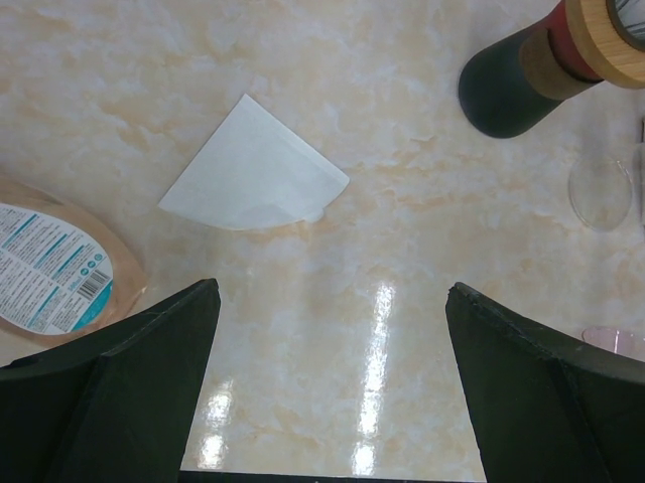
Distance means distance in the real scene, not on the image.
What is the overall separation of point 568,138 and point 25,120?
498 millimetres

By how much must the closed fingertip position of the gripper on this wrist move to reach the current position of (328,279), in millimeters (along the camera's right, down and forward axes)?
(-1, 13, 190)

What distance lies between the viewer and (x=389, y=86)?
1.204ft

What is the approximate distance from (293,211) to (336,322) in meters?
0.101

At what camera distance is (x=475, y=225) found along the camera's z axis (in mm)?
378

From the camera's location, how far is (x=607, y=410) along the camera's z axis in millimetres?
62

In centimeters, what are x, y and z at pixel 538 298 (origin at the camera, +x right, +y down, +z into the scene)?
(21.0, 5.6, 39.0)

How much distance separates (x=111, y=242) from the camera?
0.895 ft

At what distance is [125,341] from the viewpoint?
0.088 meters

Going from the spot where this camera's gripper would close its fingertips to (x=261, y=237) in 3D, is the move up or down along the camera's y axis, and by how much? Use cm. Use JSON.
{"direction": "up", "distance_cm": 2.3}

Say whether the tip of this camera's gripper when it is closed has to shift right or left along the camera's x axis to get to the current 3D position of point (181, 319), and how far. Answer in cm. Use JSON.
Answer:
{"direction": "left", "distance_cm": 4.4}

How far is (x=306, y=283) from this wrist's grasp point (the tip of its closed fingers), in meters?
0.187

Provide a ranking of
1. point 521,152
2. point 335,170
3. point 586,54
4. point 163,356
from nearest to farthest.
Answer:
point 163,356, point 586,54, point 335,170, point 521,152

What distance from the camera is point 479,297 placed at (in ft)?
0.406

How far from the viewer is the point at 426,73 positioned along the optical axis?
378 millimetres

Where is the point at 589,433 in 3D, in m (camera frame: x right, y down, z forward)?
(0.044, 0.032, 0.066)

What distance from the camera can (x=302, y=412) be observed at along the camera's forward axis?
12.84 inches

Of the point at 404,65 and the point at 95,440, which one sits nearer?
the point at 95,440

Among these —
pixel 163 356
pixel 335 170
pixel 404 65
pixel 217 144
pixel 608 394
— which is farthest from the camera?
pixel 404 65

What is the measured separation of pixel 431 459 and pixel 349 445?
8.0cm

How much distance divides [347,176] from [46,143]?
23.7 cm

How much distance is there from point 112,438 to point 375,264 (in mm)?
286

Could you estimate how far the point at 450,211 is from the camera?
14.68 inches

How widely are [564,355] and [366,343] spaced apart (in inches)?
10.72

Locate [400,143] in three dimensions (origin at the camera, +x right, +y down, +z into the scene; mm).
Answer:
(68, -92, 365)

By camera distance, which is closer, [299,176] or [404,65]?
[299,176]

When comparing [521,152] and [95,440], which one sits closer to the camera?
[95,440]
